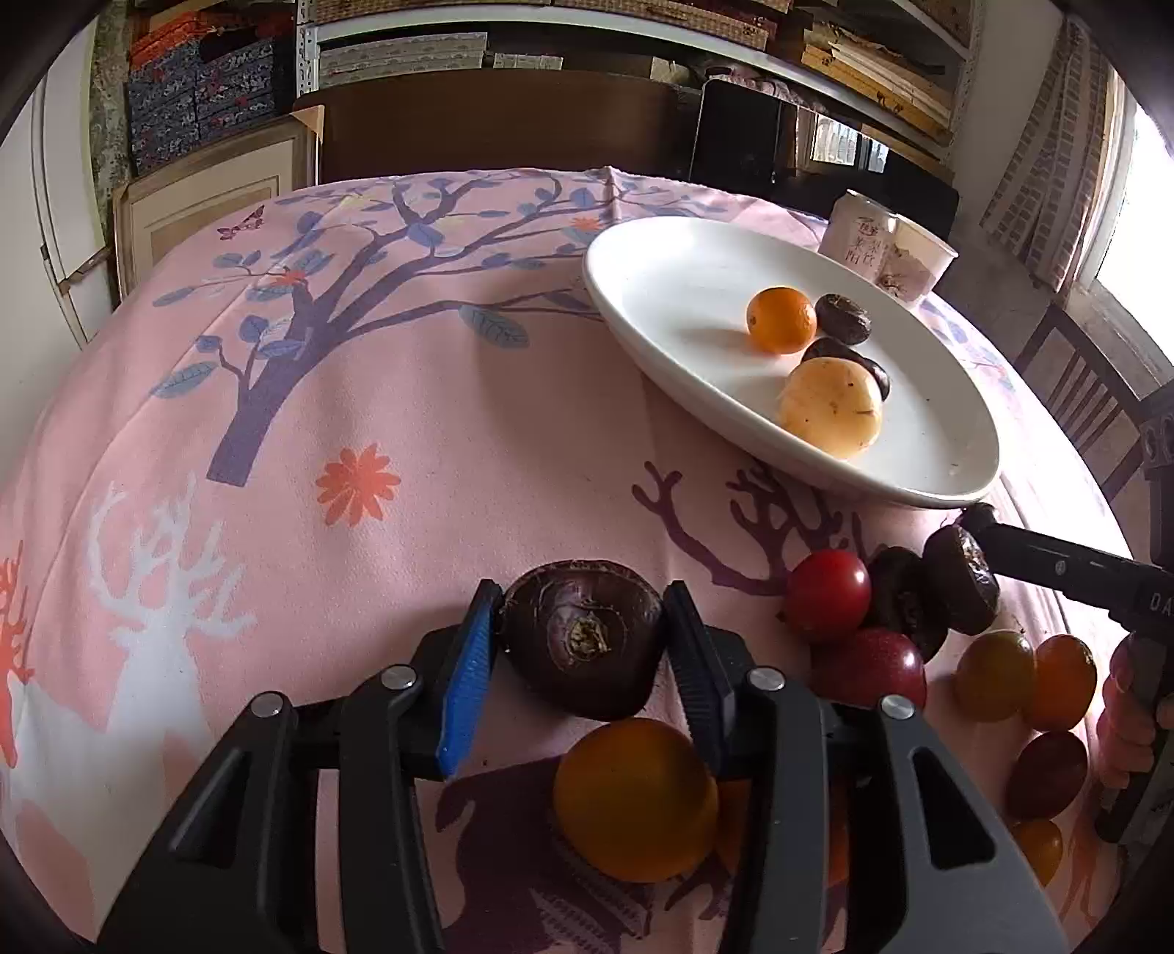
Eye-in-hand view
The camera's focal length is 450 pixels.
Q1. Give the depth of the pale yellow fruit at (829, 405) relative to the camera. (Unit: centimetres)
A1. 15.0 centimetres or so.

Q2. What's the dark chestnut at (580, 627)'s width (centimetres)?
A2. 4.1 centimetres, roughly.

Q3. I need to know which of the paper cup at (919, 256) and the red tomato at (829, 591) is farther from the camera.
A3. The paper cup is further.

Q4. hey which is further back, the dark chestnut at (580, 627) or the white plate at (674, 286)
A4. The white plate, I'd say.

